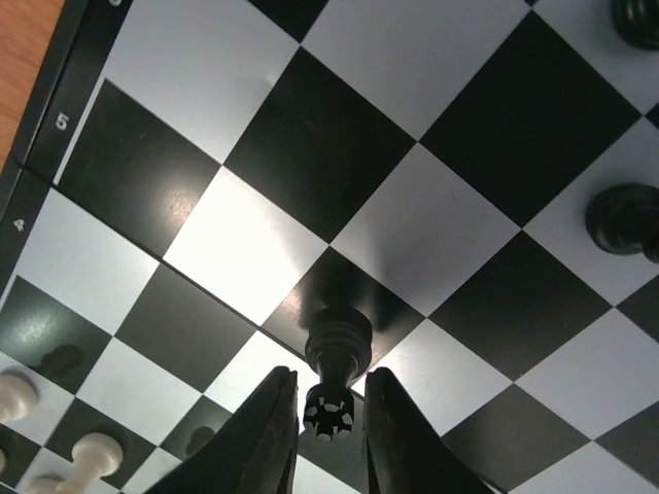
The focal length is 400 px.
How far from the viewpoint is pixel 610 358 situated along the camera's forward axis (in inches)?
4.04

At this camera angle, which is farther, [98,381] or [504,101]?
[98,381]

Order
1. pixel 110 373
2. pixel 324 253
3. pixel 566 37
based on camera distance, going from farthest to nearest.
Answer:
pixel 110 373 → pixel 324 253 → pixel 566 37

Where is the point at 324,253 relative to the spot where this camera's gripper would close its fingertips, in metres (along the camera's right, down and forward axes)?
(-0.002, -0.032, 0.005)

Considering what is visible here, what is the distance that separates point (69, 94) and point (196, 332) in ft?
0.221

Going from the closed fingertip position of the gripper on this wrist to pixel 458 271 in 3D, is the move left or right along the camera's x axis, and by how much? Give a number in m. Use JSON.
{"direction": "right", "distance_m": 0.030}

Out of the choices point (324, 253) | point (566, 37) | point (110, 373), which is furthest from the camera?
point (110, 373)

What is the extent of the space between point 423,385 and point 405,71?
0.267 ft

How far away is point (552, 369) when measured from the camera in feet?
0.347

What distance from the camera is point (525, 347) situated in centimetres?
10.4

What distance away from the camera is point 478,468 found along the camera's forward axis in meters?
0.123

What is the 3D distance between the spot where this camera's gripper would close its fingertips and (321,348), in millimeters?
11

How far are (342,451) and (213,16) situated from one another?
12.3 cm

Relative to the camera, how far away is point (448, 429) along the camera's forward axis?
0.118m

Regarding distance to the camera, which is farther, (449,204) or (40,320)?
(40,320)

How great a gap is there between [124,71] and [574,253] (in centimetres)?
11.0

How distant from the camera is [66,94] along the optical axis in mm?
92

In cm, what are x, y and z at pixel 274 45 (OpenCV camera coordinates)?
(-1.1, -4.1, 8.3)

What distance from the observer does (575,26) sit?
0.247 ft

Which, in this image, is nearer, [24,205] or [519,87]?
[519,87]

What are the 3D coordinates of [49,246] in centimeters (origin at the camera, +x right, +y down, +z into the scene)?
(-7.6, 0.0, 10.9)

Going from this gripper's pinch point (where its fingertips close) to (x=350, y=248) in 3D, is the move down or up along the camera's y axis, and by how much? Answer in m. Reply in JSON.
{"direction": "up", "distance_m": 0.033}

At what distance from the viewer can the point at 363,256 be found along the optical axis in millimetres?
99

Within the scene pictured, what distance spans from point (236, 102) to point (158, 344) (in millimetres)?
73

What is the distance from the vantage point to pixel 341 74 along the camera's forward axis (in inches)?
3.28

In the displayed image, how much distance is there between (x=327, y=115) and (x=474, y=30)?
33 millimetres

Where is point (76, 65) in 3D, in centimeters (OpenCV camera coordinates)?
(-5.6, -4.0, 8.9)
